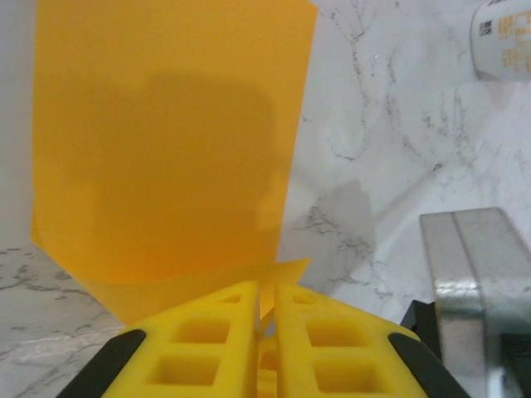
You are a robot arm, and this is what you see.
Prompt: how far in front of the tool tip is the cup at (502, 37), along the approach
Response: 20 cm

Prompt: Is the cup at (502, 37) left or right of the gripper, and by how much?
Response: 17 cm right

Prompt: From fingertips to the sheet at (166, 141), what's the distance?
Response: 6 cm

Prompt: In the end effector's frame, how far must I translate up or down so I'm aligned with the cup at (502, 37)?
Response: 6 cm up

